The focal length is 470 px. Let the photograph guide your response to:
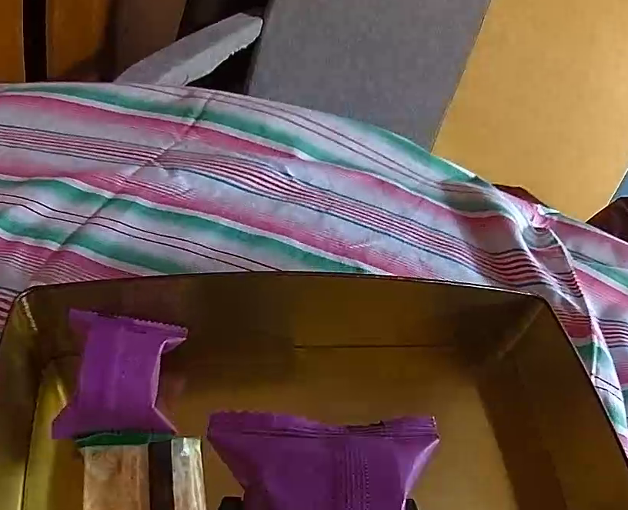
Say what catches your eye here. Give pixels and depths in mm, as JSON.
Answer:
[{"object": "gold-lined box", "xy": [573, 403], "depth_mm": 213}, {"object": "purple snack packet", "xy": [327, 503], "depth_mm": 92}]

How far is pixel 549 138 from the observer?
0.82 meters

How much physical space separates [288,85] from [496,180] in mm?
437

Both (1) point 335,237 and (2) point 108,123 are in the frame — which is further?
(2) point 108,123

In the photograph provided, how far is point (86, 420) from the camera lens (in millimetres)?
173

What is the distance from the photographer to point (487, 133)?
848 mm

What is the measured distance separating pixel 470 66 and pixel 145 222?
2.350 ft

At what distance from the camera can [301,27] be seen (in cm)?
83.6

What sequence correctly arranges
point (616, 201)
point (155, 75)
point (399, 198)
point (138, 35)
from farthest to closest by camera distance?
point (138, 35) → point (616, 201) → point (155, 75) → point (399, 198)

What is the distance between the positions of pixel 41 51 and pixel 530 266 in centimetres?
102.3

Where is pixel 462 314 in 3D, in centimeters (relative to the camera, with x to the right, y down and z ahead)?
(8.1, 3.0, 24.9)

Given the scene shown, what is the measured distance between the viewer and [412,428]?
10.4 centimetres

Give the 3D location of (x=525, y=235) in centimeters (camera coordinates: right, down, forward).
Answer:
(18.6, -2.6, 39.5)

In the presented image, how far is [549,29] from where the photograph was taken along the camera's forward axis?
2.402ft

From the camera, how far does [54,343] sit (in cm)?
20.1

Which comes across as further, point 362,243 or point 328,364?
point 362,243

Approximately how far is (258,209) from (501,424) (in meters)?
0.21

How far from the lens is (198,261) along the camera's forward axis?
28.5 centimetres
